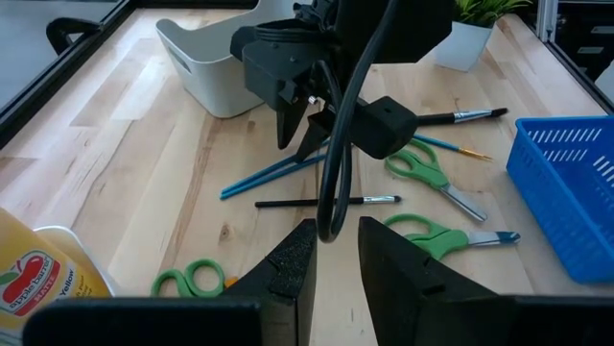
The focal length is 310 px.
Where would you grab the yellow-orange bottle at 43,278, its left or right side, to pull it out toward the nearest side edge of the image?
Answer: Left.
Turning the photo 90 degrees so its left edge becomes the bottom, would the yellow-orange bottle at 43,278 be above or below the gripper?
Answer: Below.
